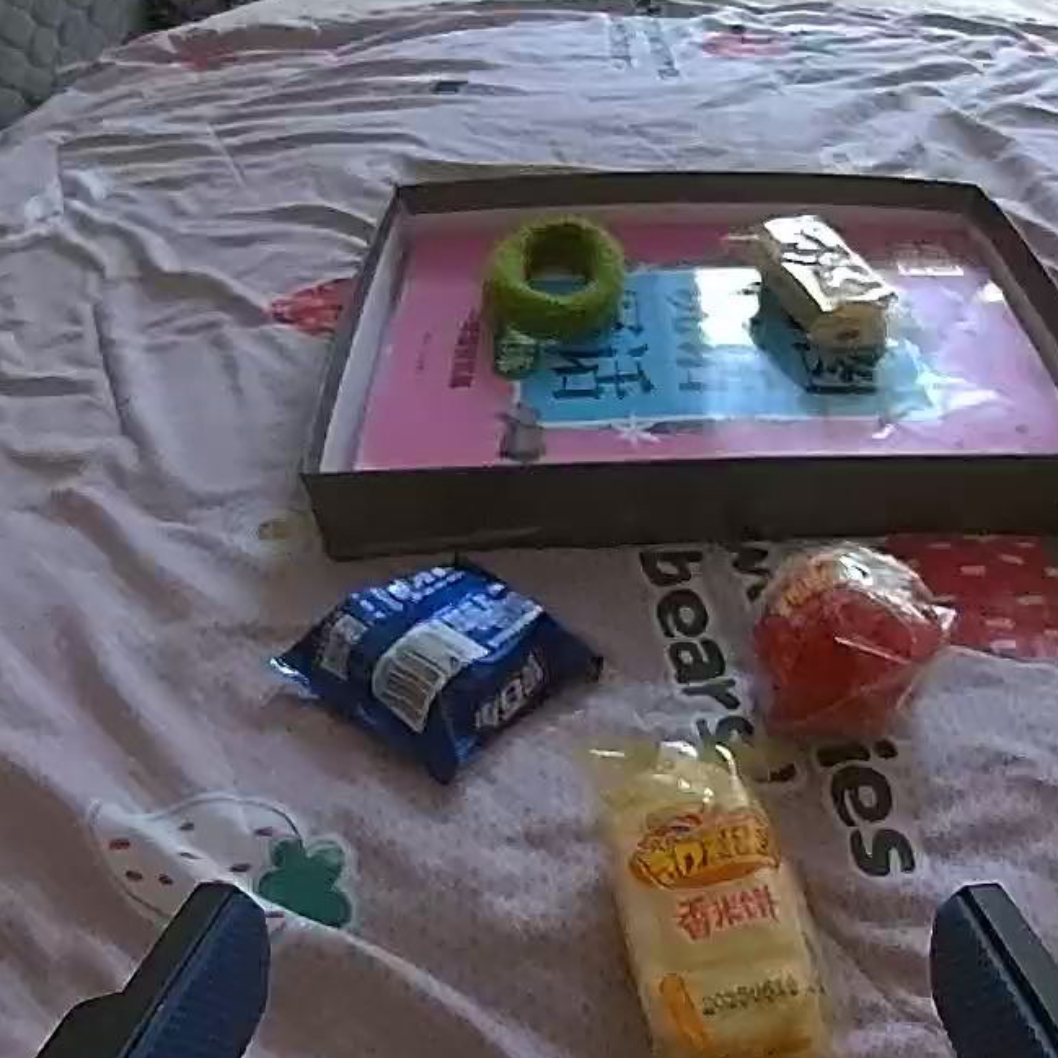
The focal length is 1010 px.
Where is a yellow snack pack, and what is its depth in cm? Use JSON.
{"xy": [822, 277], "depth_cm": 40.9}
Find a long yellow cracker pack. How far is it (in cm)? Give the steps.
Position in the image: (727, 946)
Edge pixels: (624, 945), (806, 902)
Span in pixels = sqrt((806 - 624)^2 + (945 - 902)^2) = 187 px
Actual span ≈ 4.1 cm
Distance from the camera = focal length * actual span / span in pixels = 1010 * 4.1 / 187 = 22.1 cm
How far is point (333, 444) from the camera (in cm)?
35.8
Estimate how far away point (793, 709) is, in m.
0.260
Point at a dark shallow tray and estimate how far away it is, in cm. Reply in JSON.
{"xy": [724, 501], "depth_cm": 33.6}
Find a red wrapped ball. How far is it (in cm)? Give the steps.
Position in the image: (846, 639)
Edge pixels: (774, 731), (893, 557)
Span in pixels = sqrt((893 - 774)^2 + (731 - 557)^2) = 211 px
Actual span ≈ 5.7 cm
Distance from the camera = focal length * actual span / span in pixels = 1010 * 5.7 / 211 = 27.3 cm
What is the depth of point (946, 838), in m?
0.255
